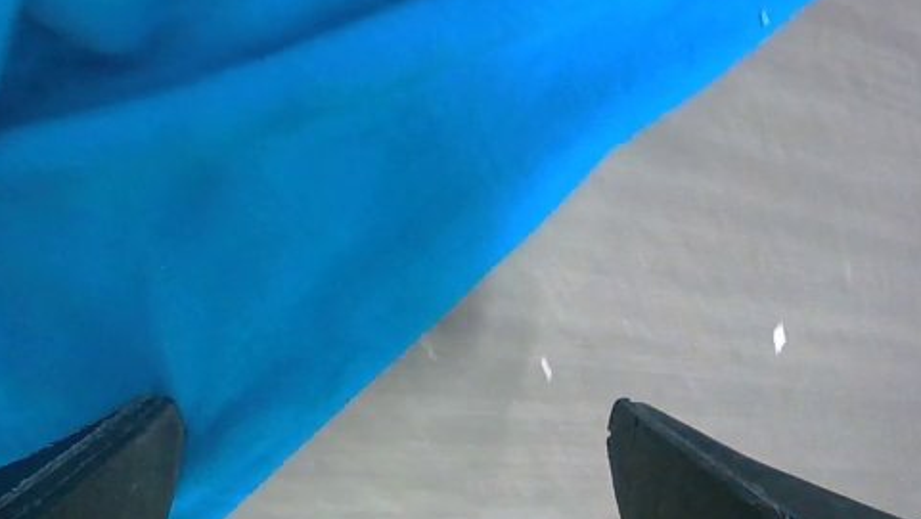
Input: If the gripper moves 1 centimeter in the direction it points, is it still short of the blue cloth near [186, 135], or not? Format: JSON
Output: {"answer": true}
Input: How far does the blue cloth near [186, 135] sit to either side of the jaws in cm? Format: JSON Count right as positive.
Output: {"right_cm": -3.4}
